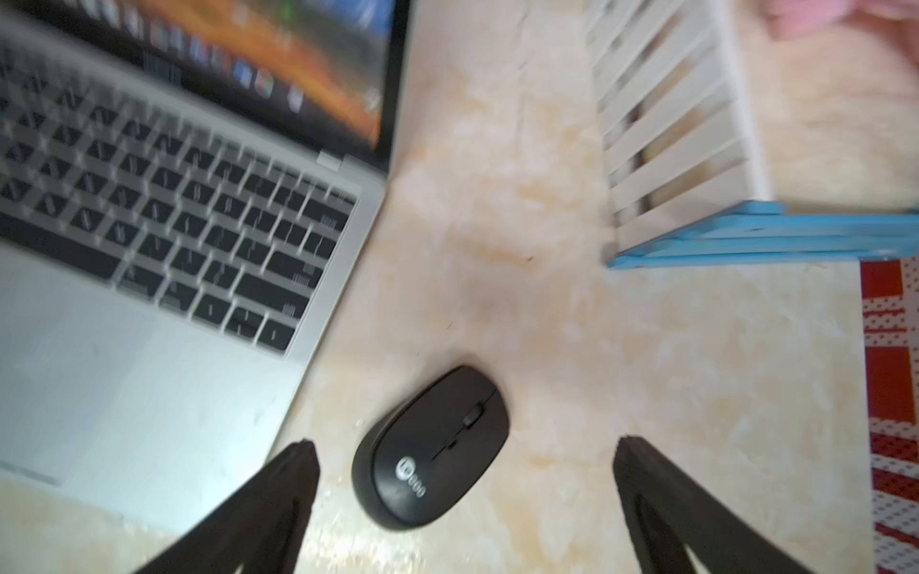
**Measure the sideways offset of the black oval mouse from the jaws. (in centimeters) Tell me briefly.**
Roughly 1.7cm to the left.

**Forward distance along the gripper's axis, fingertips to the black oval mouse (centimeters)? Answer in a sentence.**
That'd be 5.6cm.

